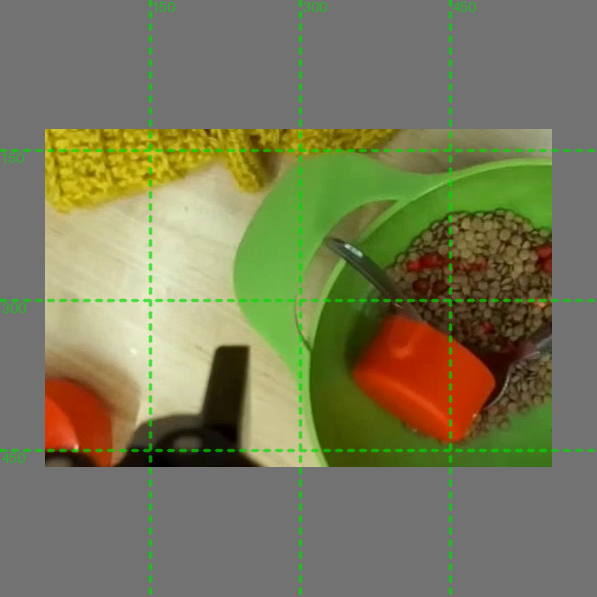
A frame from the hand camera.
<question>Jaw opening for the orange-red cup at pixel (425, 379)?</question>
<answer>approximately 59 mm</answer>
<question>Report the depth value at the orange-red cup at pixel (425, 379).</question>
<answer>approximately 324 mm</answer>
